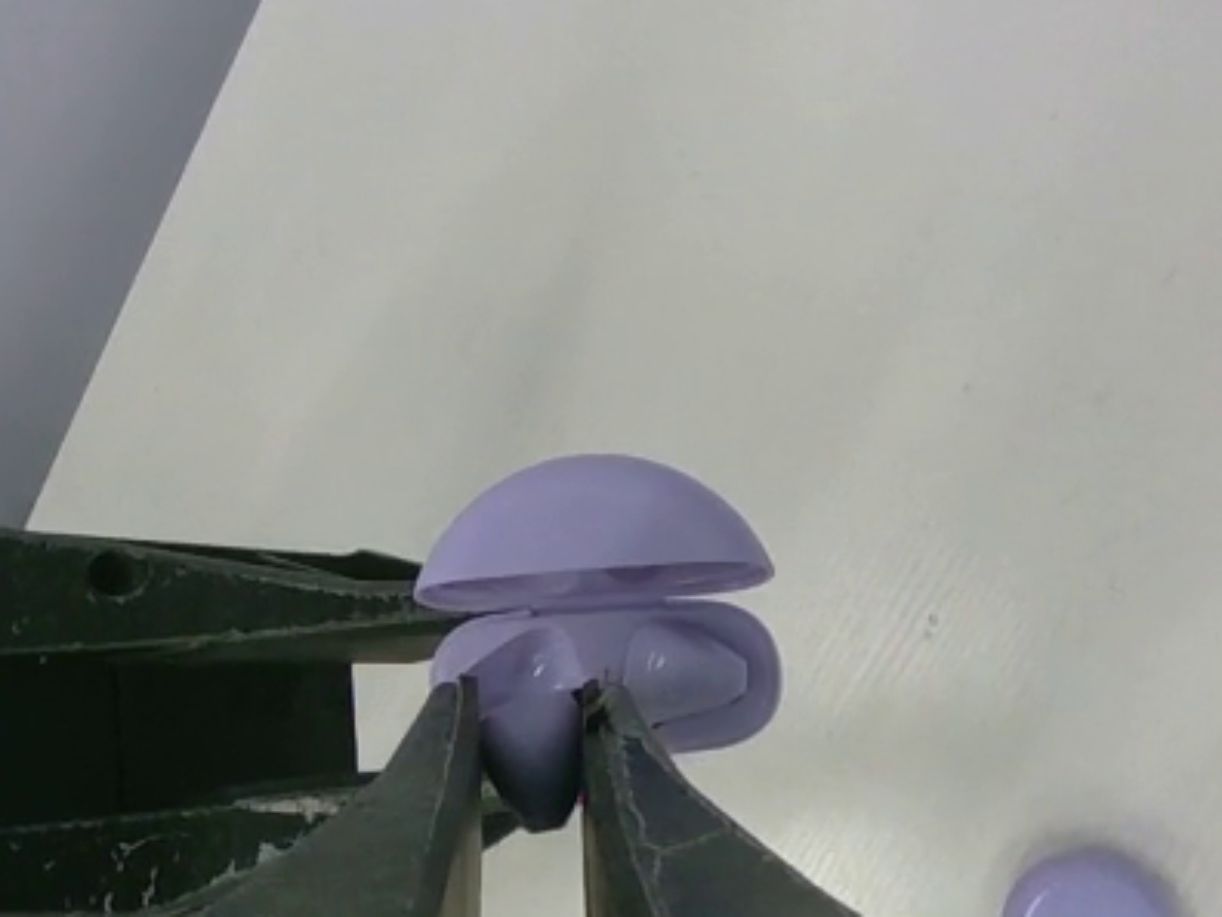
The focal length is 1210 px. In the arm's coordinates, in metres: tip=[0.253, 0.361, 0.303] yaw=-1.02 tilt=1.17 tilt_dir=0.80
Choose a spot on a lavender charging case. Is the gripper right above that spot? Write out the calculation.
Lavender charging case: pixel (575, 557)
Going straight down, the gripper lands at: (537, 705)
Error right in the picture: about 0.007 m
Error up in the picture: about 0.018 m
Picture right, in the arm's axes = (cos(yaw), sin(yaw)) = (cos(-1.02), sin(-1.02)) = (0.523, -0.852)
Picture up, in the arm's axes = (-sin(yaw), cos(yaw)) = (0.852, 0.523)
Move = error right * picture right + error up * picture up = 0.007 * (0.523, -0.852) + 0.018 * (0.852, 0.523) = (0.019, 0.003) m
Target = tip + move = (0.253, 0.361) + (0.019, 0.003) = (0.272, 0.364) m
Distance to move = sqrt(0.019^2 + 0.003^2) = 0.019 m
Lined up (within 0.02 m)? 0.019 < 0.02, so yes
